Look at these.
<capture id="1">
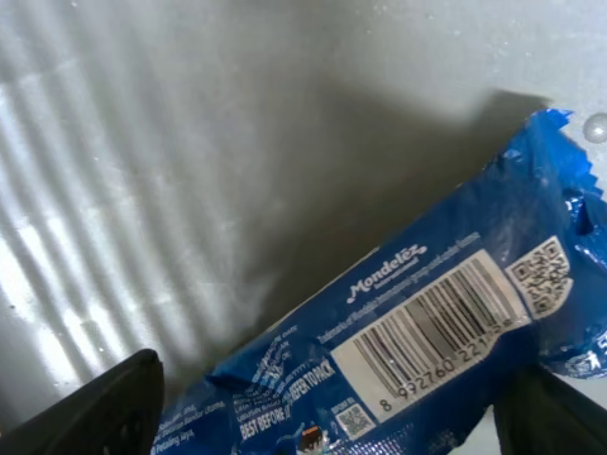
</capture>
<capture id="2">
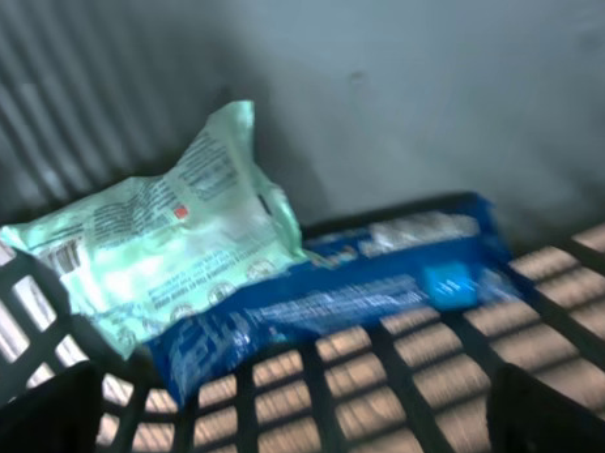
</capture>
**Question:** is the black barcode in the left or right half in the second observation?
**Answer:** Left

